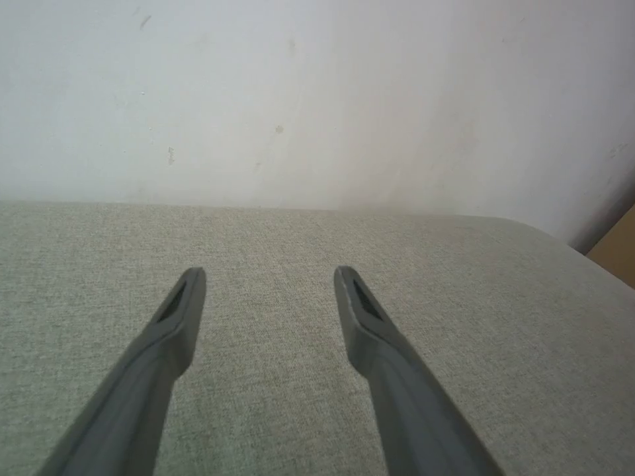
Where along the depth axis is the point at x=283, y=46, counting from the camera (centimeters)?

The camera is 33.4 centimeters from the point at x=283, y=46.

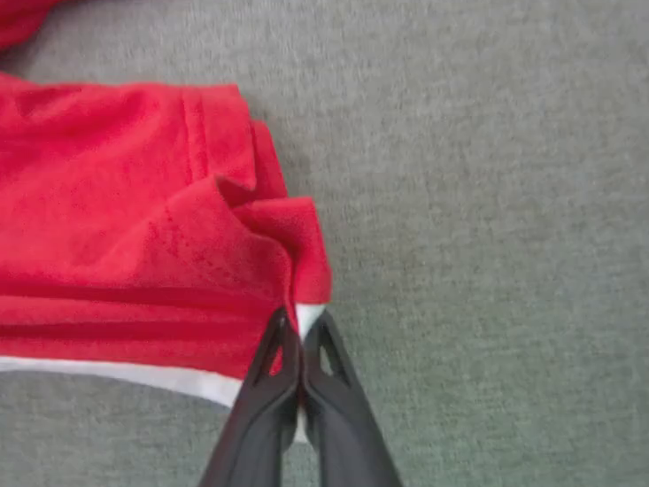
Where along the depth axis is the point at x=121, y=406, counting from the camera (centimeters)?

The camera is 11.9 centimeters from the point at x=121, y=406.

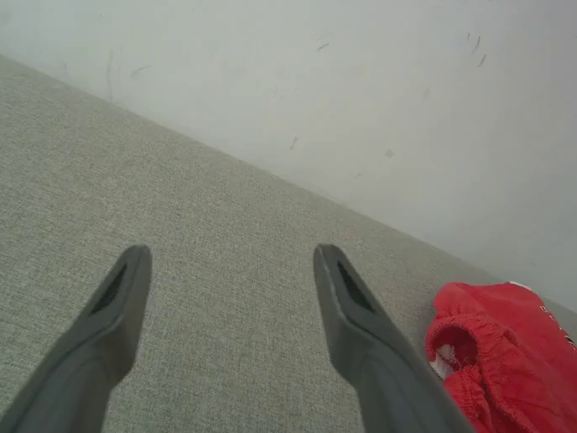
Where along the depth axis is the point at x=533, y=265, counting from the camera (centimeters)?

The camera is 69.6 centimeters from the point at x=533, y=265.

